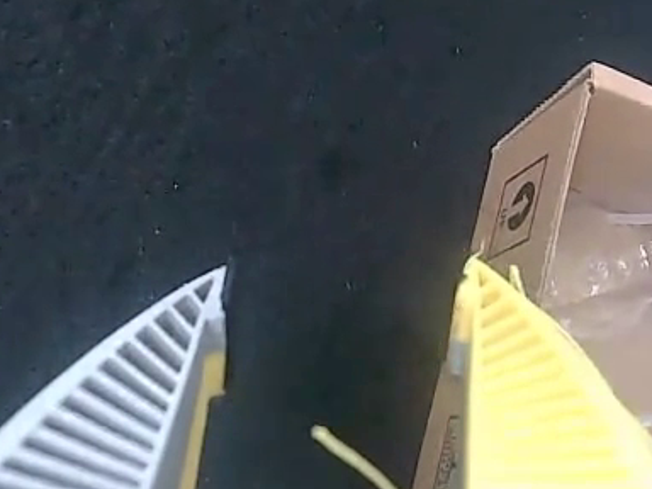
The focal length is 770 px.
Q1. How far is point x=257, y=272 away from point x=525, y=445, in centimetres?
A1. 10.9

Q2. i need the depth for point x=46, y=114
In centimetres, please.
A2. 19.1

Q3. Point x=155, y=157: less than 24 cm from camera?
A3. Yes

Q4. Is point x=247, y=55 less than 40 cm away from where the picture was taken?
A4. Yes

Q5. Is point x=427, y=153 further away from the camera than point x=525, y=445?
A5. Yes

